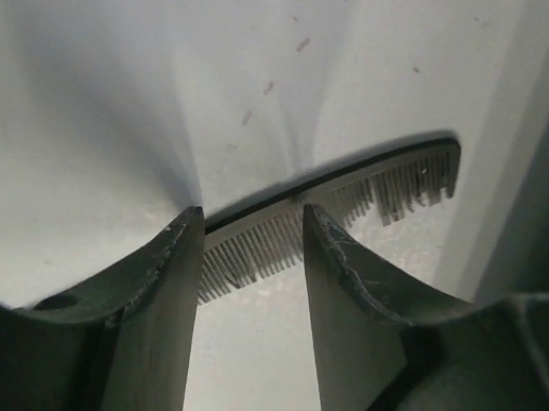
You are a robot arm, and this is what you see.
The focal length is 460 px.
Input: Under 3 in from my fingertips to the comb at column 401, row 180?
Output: Yes
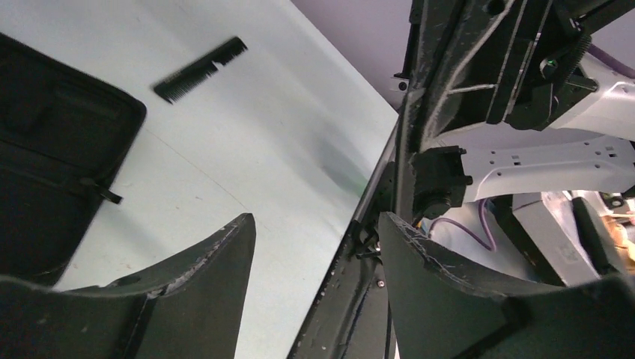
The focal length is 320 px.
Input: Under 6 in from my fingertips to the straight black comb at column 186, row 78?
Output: No
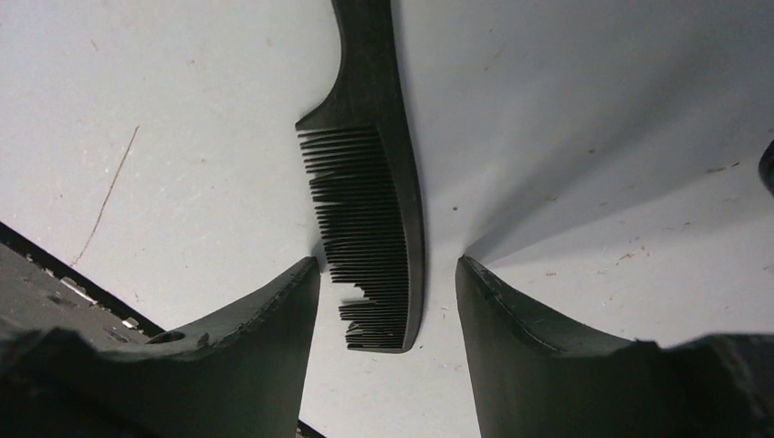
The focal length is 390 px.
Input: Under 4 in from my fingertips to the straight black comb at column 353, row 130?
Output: Yes
